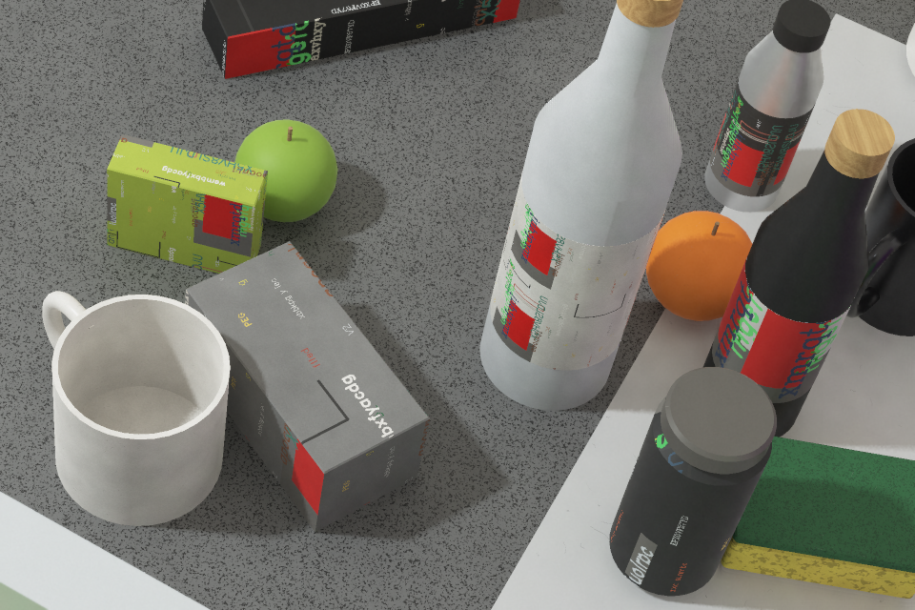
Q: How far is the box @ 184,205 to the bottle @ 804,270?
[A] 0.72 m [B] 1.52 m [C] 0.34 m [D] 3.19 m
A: C
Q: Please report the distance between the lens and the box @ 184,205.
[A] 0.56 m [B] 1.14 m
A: B
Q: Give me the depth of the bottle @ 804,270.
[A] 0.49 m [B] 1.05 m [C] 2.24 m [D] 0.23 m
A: B
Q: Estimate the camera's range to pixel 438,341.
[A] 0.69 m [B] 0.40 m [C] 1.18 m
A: C
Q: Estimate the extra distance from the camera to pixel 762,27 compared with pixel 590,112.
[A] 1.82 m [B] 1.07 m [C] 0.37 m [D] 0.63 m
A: C
